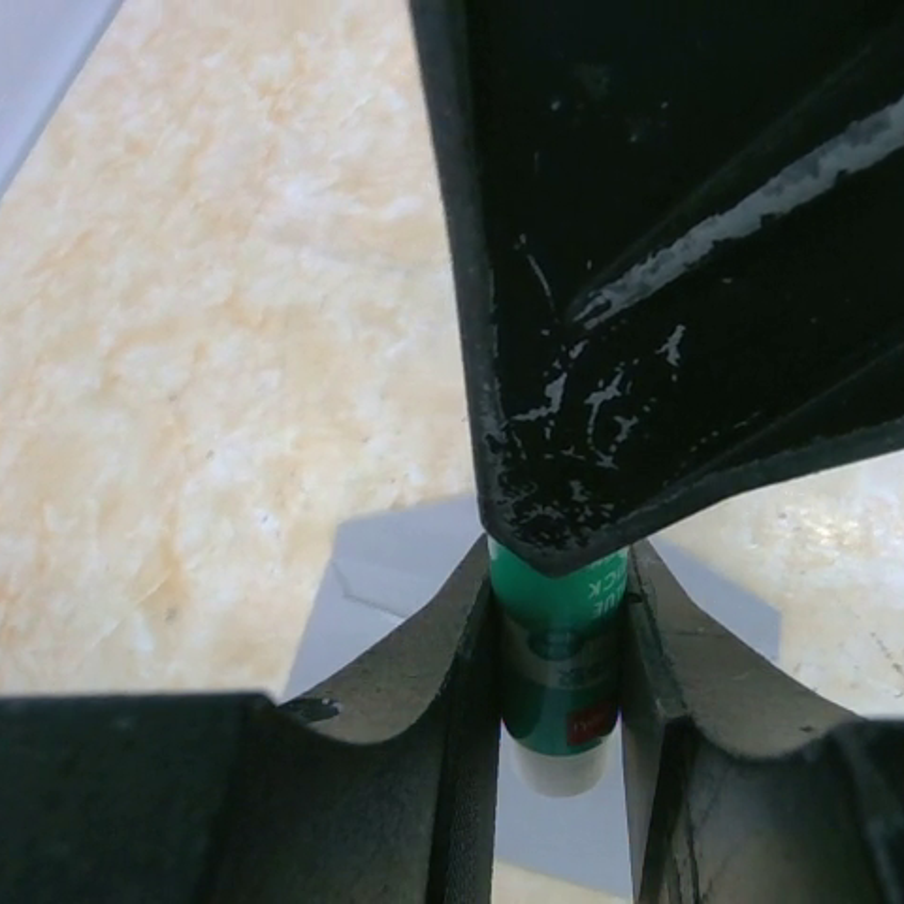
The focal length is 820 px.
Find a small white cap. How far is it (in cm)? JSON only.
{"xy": [560, 776], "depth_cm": 13.0}
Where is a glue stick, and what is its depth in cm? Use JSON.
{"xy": [560, 611], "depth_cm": 10.9}
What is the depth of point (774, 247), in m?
0.063
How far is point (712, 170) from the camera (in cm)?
6.1
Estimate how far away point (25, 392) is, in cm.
48.6
